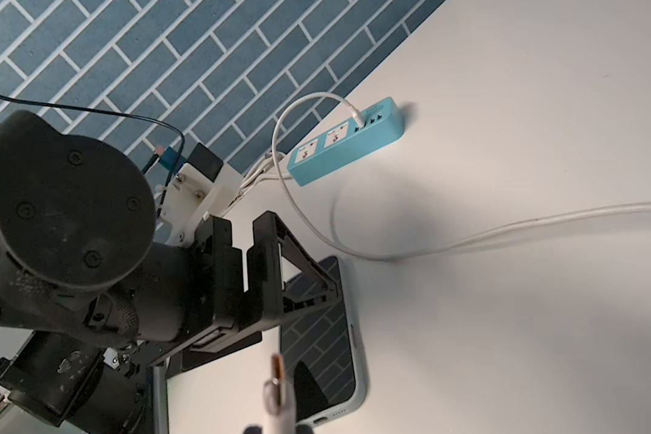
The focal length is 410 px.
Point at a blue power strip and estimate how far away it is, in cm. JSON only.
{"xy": [349, 142], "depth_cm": 50.5}
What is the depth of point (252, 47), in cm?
67.5
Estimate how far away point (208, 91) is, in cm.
67.3
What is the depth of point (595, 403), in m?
0.203
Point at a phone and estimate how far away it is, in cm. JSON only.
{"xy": [320, 337], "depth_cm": 33.6}
